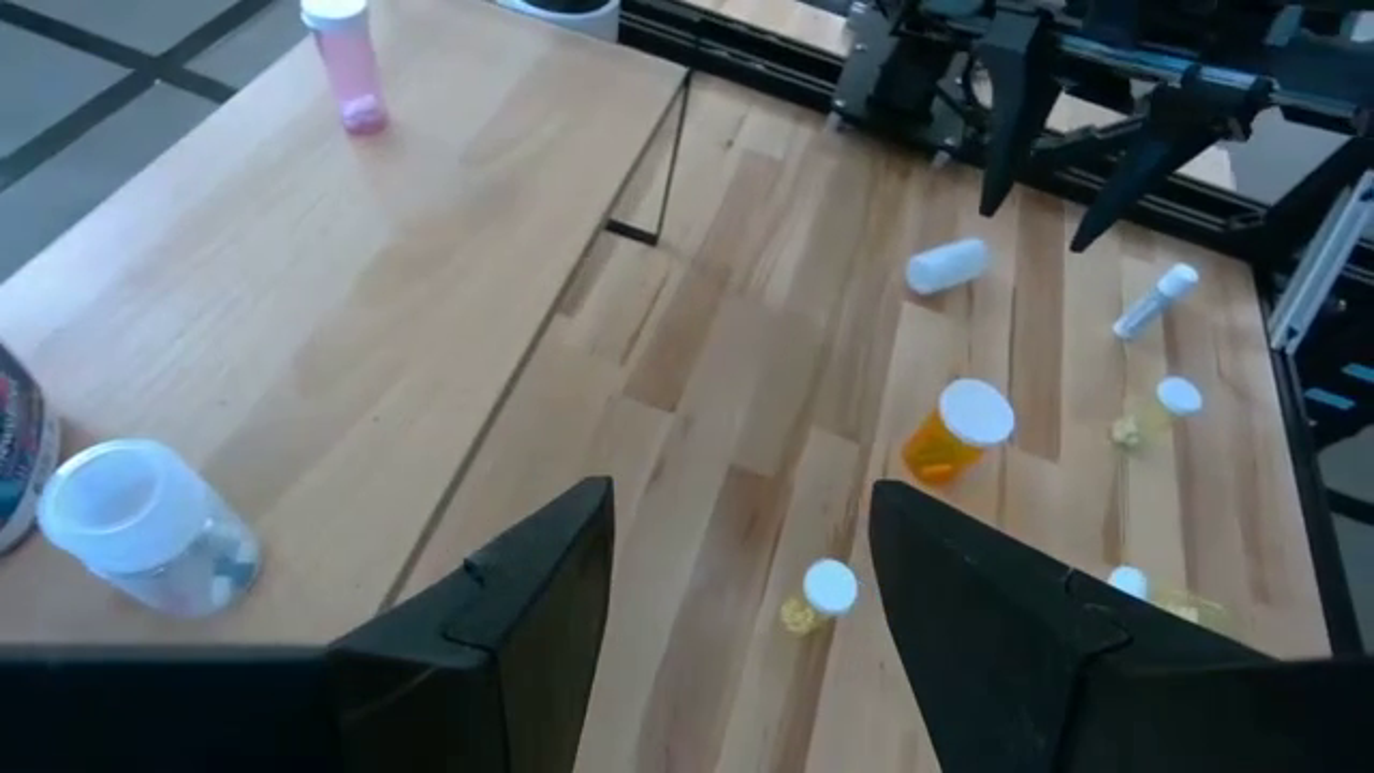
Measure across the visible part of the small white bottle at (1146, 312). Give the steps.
True span ≈ 7.1 cm
Opposite edges: (1122, 337), (1190, 269)
Span in the image = √((1190 − 1122)² + (337 − 269)²) = 96 px
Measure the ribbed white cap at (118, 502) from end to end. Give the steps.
True span ≈ 3.5 cm
Opposite edges: (72, 460), (177, 555)
Span in the image = √((177 − 72)² + (555 − 460)²) = 142 px
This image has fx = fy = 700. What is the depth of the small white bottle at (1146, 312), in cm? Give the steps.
Depth = focal length × true span ÷ span in the image = 700 × 7.1 ÷ 96 = 51.8 cm
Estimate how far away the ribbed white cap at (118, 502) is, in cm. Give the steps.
Depth = focal length × true span ÷ span in the image = 700 × 3.5 ÷ 142 = 17.3 cm
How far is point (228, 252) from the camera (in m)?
0.30
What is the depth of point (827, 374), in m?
0.50
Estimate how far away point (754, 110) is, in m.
0.66
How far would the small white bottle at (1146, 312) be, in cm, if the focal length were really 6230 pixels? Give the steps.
Depth = focal length × true span ÷ span in the image = 6230 × 7.1 ÷ 96 = 460.8 cm
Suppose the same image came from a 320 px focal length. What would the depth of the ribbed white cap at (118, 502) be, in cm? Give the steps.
Depth = focal length × true span ÷ span in the image = 320 × 3.5 ÷ 142 = 7.9 cm
